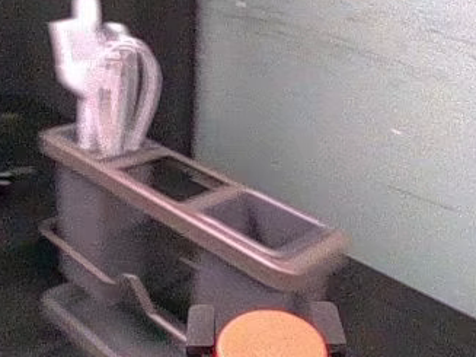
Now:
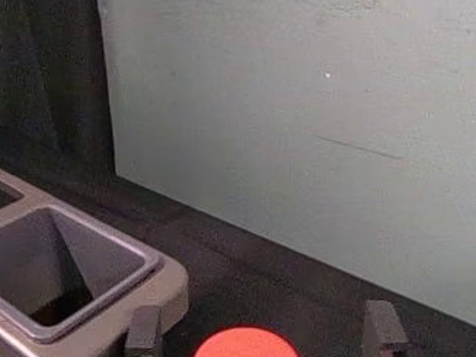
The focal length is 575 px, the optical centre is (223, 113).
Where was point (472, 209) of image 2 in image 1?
out of view
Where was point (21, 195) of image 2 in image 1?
[224, 182]
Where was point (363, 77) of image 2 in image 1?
[426, 136]
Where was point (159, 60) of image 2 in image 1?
[245, 103]
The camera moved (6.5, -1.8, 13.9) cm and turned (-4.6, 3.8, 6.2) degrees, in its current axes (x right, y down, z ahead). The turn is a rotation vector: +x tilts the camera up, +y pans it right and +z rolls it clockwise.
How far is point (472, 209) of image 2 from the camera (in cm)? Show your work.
In image 1: out of view, so can't triangulate
Depth by eye ≈ 68.9 cm
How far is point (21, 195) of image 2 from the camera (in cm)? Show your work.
In image 1: (224, 182)
Lens distortion: small
Without the rotation = (224, 182) rotated by (4.6, -3.8, -6.2) degrees = (191, 137)
Shift in x = 191 − 21 = 170 px
Pixels from centre = 191 − 223 = -32 px
Depth = (focal length × move right − pixels from centre × move ahead) ÷ shift = (575 × 6.5 − (-32) × 13.9) ÷ 170 = (3737.5 − (-444.8)) ÷ 170 = 4182.3 ÷ 170 = 24.6 cm
